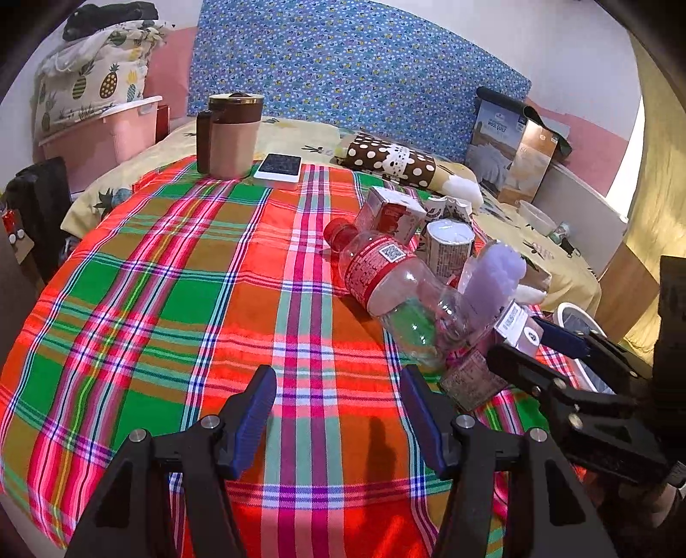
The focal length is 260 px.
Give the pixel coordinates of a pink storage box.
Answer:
[103,133]

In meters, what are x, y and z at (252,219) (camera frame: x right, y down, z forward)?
(-0.099, -0.093, 0.278)

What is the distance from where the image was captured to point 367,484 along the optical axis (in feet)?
0.40

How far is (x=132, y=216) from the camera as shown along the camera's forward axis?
0.756 ft

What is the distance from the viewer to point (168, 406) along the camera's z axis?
12.5 centimetres

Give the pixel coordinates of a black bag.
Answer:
[39,206]

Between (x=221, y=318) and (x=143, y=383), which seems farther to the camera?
(x=221, y=318)

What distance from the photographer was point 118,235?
205 millimetres

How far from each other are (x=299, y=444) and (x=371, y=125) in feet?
4.91

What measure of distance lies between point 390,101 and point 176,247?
1405mm

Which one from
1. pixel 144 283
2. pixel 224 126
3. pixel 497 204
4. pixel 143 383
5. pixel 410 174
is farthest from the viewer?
pixel 497 204

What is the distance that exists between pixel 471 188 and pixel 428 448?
0.88 m

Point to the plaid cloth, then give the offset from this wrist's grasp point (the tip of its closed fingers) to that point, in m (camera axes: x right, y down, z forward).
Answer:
[172, 301], offset (-0.132, -0.036, 0.048)

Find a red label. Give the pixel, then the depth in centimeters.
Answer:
[373, 263], 19.1 centimeters

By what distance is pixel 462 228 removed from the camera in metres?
0.23

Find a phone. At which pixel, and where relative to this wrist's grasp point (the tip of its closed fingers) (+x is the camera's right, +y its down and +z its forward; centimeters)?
[279, 168], offset (-10.0, -25.4, 25.6)

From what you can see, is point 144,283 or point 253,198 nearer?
point 144,283

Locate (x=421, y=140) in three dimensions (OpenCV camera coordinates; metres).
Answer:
(0.465, -0.926, 1.261)

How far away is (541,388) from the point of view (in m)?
0.10

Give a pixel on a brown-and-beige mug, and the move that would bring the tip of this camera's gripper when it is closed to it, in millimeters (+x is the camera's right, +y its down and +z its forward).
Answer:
(234, 133), offset (-150, -274, 168)

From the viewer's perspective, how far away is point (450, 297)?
0.18 meters

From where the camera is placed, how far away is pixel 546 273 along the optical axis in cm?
22.7

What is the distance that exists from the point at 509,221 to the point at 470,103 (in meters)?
0.83
